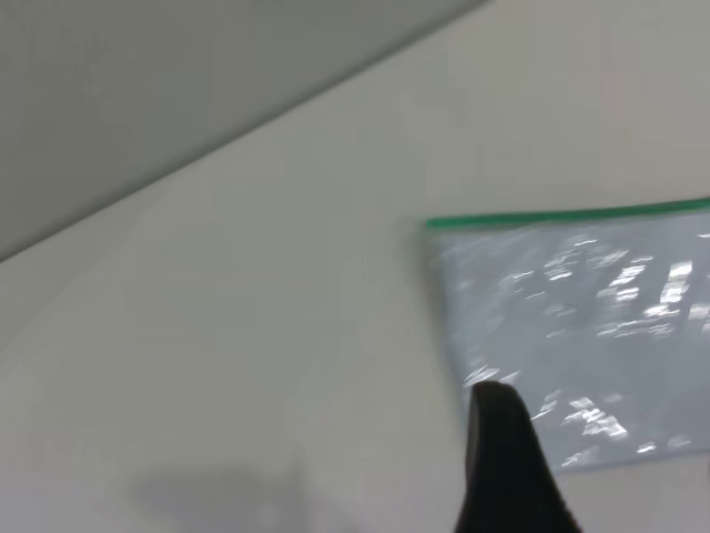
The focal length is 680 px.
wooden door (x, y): not visible
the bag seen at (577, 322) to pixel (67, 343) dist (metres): 0.395
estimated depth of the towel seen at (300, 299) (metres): no towel in view
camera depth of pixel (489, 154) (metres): 0.595
